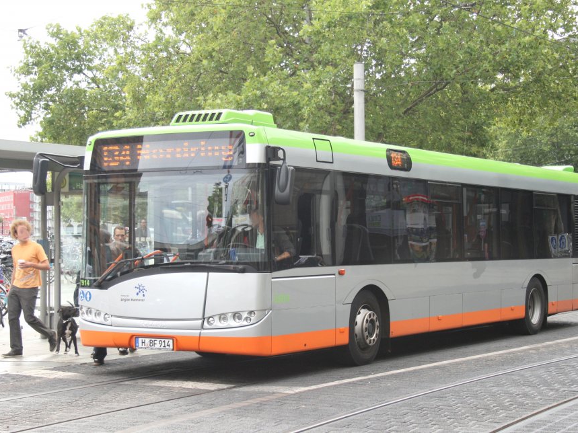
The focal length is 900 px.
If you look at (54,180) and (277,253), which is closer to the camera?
(277,253)

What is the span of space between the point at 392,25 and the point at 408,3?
1125mm

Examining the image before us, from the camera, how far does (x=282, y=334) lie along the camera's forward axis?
963cm

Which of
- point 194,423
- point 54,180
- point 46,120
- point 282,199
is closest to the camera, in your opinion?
point 194,423

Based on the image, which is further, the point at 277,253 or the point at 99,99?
the point at 99,99

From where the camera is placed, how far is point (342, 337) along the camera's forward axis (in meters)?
10.6

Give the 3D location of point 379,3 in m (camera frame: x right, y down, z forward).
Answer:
(2.19, -5.13, 21.73)

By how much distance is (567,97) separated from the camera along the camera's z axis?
83.6 ft

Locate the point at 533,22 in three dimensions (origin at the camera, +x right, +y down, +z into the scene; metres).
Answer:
(6.29, -4.99, 23.20)

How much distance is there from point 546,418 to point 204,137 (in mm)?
4575

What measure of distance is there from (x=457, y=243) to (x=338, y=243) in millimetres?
3182

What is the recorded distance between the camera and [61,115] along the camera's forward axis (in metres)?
43.4

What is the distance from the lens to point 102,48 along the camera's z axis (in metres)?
46.8

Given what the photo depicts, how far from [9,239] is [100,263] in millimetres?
18995

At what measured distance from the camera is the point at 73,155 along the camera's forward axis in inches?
498

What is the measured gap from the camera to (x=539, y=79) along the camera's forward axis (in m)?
24.1

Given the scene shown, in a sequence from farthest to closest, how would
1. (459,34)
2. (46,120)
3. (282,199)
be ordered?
(46,120) > (459,34) > (282,199)

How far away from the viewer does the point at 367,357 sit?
11101 millimetres

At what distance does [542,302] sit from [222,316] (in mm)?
8111

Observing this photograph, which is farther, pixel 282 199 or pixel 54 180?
pixel 54 180

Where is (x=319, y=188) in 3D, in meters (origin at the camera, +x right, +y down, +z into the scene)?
(0.36, -0.32, 10.39)

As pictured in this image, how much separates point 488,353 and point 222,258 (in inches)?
185

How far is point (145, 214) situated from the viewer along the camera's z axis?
9751mm
